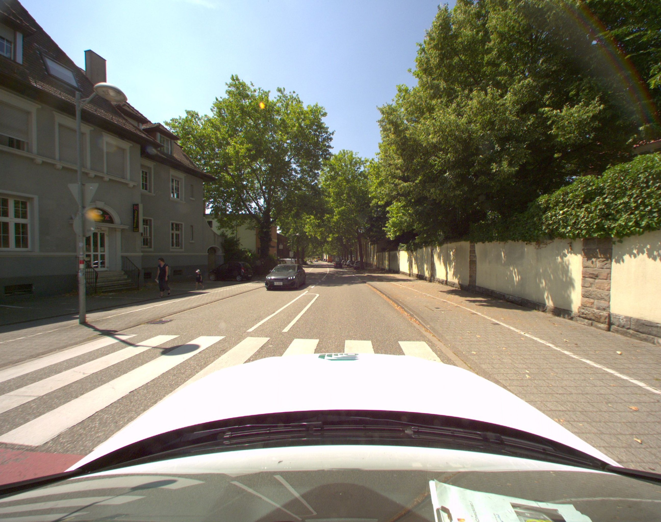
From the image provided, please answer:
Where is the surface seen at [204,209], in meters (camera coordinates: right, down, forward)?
(-13.08, -4.98, 24.72)

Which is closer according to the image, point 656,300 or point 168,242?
point 656,300

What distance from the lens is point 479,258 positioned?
10012mm

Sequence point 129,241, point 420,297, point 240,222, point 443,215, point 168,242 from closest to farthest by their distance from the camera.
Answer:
point 420,297
point 443,215
point 129,241
point 168,242
point 240,222

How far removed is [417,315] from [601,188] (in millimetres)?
4416

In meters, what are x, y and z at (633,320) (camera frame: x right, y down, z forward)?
(5.34, 1.07, 4.42)

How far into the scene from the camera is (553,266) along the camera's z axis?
6298 mm

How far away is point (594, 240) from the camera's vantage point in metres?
5.18

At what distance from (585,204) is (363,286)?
35.4 ft

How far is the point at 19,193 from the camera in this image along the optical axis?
9873mm

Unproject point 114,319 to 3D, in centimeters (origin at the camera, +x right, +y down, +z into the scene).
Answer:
(-603, 161, 677)

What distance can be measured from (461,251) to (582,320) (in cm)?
657

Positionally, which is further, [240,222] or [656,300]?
[240,222]

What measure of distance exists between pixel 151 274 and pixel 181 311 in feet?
38.2

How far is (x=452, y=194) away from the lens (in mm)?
8215

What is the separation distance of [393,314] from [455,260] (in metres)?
7.30

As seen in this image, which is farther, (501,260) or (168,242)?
(168,242)

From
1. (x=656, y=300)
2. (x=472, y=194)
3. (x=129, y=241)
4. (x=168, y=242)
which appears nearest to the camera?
(x=656, y=300)

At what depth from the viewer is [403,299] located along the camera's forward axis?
9.15m

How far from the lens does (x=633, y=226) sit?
14.1ft

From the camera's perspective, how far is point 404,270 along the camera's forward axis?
80.8 ft

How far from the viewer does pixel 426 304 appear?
8.09 m

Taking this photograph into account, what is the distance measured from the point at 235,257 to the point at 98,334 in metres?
18.7
